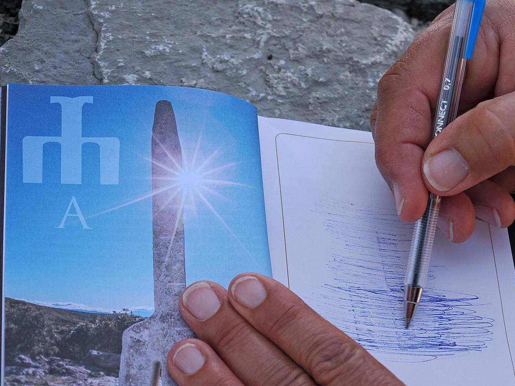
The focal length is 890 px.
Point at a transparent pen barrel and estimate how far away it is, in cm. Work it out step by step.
Location: (423, 244)
Opposite edges: (413, 286), (434, 194)
Size in the image = √((434 − 413)² + (286 − 194)²) = 94 px
Physical size ≈ 3.4 cm
Depth = focal length × physical size / size in the image = 890 × 3.4 / 94 = 32.2 cm
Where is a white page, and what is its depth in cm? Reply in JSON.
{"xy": [369, 272], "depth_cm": 32.5}
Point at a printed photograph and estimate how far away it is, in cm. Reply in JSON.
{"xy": [119, 247], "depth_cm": 30.2}
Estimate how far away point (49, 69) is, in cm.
36.1
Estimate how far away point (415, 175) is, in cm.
32.1
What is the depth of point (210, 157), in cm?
32.5
